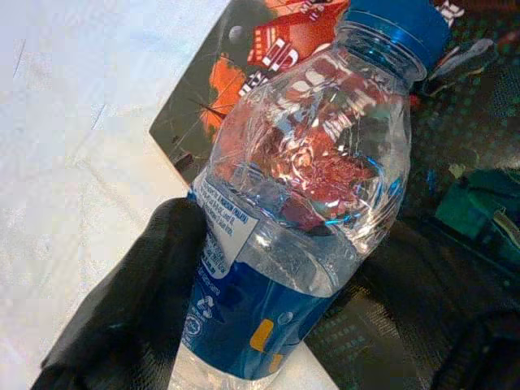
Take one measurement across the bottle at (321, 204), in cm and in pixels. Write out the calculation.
Real size ≈ 5.5 cm
Endpoints: (212, 150), (384, 235)
Apparent size = sqrt((384 - 212)^2 + (235 - 150)^2) = 192 px
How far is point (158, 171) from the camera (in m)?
0.184
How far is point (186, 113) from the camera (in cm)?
16.4
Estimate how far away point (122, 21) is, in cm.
21.4
